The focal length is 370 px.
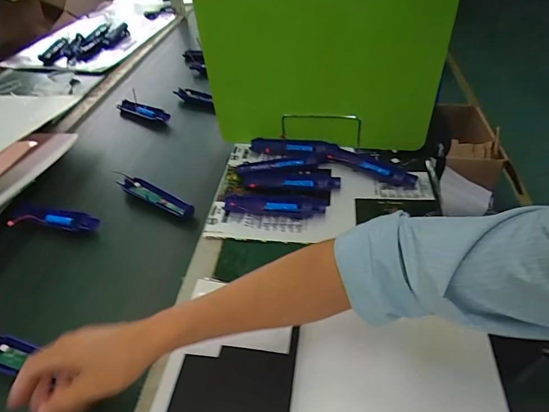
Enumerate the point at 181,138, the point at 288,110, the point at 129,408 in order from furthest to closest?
the point at 181,138
the point at 288,110
the point at 129,408

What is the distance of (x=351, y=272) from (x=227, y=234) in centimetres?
27.4

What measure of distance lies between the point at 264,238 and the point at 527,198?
1243mm

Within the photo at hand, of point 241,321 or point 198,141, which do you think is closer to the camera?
point 241,321

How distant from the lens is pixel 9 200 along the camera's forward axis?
0.606 m

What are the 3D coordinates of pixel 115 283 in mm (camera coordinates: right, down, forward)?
(-268, 132, 618)

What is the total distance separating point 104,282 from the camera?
0.610 meters

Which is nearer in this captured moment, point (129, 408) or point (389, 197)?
point (129, 408)

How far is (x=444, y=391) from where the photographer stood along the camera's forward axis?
0.372 meters

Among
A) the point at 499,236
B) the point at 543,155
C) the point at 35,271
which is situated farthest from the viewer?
the point at 543,155

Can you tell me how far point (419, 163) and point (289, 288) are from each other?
0.457 m

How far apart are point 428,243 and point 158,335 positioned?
25.6 cm

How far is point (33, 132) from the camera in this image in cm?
81.4

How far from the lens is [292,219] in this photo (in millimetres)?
595

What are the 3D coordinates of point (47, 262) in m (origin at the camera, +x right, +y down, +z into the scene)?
(-0.360, 0.090, 0.579)

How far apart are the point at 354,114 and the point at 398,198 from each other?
18.1cm

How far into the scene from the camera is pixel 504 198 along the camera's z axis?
1.351 meters

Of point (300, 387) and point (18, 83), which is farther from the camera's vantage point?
point (18, 83)

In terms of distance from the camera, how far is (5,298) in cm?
55.4

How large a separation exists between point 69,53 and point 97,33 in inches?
6.57

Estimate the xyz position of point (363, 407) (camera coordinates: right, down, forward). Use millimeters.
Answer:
(92, 207, 376)

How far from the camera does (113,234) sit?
0.633m

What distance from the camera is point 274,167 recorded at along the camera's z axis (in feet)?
2.254
